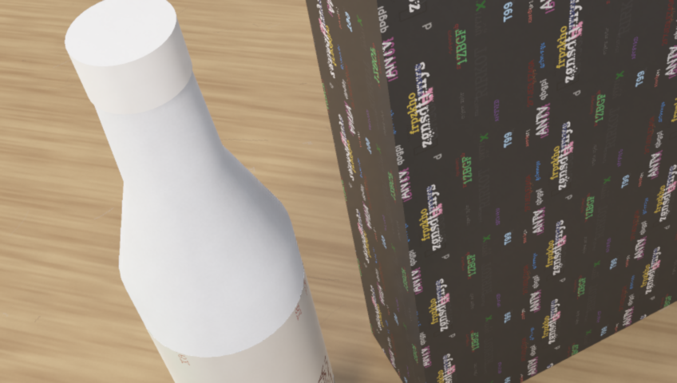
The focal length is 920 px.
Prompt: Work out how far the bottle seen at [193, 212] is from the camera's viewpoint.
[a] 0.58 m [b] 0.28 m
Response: b

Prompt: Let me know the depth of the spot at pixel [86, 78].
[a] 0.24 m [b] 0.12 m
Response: a

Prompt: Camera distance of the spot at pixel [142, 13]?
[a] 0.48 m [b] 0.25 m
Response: b

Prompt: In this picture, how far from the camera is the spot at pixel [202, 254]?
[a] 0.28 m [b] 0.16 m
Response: a

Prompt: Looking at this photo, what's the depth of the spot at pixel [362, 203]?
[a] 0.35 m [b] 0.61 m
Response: a

